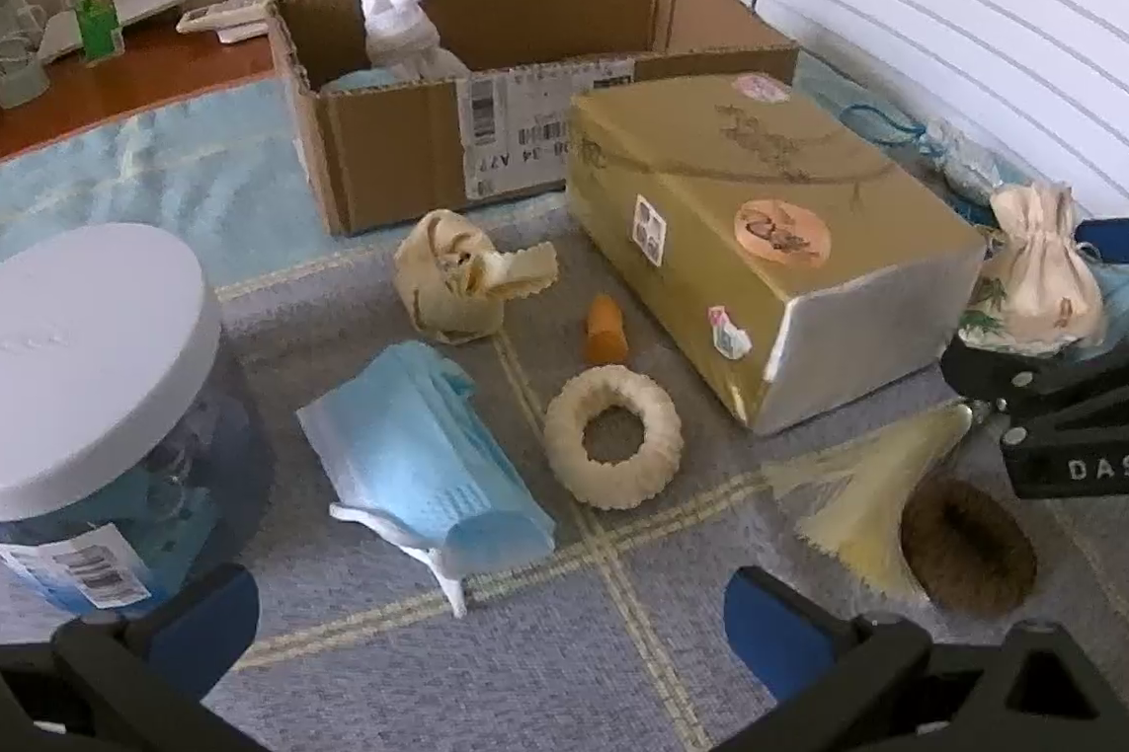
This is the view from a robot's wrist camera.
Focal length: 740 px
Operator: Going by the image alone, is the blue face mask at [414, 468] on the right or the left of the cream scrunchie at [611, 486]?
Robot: Left
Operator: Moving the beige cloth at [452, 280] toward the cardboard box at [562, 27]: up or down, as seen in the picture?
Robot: Up
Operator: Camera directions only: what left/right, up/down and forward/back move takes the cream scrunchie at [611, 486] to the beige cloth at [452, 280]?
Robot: 1.8 inches to the left, 2.5 inches up, 1.2 inches forward
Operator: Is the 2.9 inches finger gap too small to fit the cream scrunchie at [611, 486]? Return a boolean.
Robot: False
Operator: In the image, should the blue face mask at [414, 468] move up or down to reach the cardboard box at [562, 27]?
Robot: Up
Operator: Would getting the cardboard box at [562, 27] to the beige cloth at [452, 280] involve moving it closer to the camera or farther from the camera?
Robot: Closer
